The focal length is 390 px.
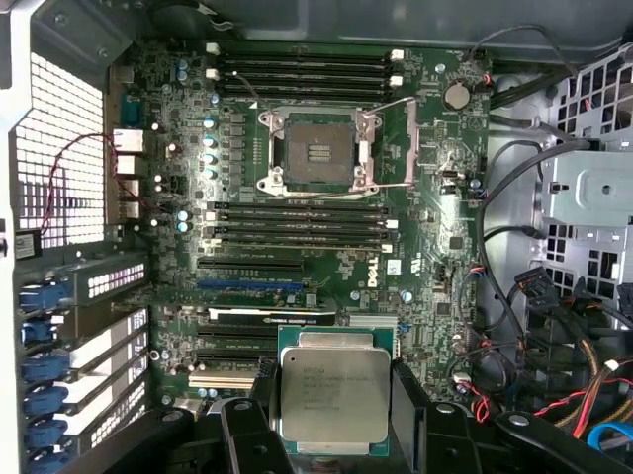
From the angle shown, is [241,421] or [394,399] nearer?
[241,421]

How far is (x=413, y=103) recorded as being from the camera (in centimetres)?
26.9

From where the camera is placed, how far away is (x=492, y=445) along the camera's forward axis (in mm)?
99

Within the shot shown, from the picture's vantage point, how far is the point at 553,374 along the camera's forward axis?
274 mm

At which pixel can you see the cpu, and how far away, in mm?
[333,395], 152 mm

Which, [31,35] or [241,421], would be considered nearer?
[241,421]

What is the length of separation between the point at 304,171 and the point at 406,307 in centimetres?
14.8

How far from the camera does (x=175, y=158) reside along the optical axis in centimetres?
33.2

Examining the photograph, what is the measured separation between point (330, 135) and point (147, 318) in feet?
0.731

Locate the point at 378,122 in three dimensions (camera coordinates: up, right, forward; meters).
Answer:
(0.103, 0.054, 0.331)

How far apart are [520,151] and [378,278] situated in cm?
17.2

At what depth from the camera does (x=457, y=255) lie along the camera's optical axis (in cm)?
34.1

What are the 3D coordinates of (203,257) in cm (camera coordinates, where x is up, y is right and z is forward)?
(-1.1, -9.6, 33.7)

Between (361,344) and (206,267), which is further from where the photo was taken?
(206,267)

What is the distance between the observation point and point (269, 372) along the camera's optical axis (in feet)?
0.464

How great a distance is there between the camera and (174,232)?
33.7 cm

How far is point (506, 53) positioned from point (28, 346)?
40.9 cm

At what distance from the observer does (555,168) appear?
0.254m
